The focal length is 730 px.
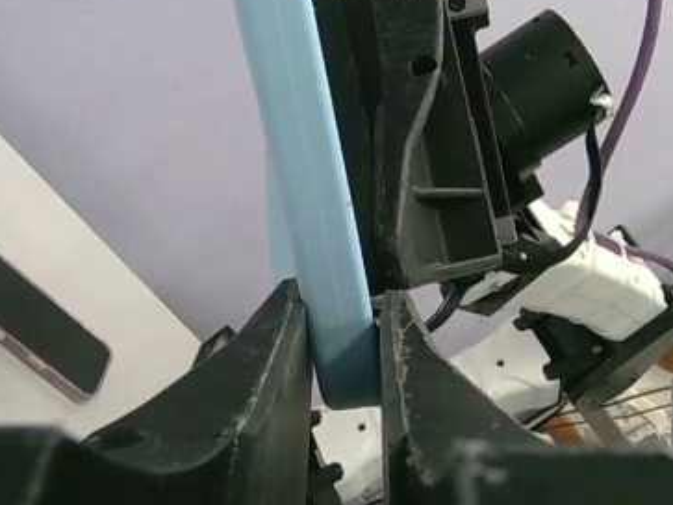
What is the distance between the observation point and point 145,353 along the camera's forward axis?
734 mm

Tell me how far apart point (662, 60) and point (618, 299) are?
1.433ft

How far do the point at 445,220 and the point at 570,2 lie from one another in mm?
647

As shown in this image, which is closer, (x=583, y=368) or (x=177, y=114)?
(x=583, y=368)

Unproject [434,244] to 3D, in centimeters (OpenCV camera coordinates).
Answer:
(3.0, -0.3, 22.3)

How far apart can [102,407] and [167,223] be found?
26.3 centimetres

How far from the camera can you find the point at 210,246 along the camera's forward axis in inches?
33.49

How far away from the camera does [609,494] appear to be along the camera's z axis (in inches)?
1.28

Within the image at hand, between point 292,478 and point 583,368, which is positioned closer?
point 292,478

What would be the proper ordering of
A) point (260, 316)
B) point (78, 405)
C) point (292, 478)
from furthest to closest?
point (78, 405) → point (260, 316) → point (292, 478)

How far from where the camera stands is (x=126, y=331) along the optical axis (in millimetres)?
729

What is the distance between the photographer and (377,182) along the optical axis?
18.9cm

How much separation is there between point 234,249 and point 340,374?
732 millimetres

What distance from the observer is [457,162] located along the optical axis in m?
0.232

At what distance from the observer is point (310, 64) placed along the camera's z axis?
12.1 cm

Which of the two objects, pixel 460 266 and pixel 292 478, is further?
pixel 460 266

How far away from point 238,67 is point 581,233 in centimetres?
46.8

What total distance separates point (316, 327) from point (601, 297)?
0.400m

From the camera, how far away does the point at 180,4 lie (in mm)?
751

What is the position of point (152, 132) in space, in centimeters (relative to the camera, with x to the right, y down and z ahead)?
(-19.9, -13.1, 80.0)

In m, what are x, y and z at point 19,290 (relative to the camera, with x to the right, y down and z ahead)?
(-0.264, 0.031, 0.622)

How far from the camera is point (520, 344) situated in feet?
1.867

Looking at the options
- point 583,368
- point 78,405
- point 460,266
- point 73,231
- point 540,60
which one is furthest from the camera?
point 73,231
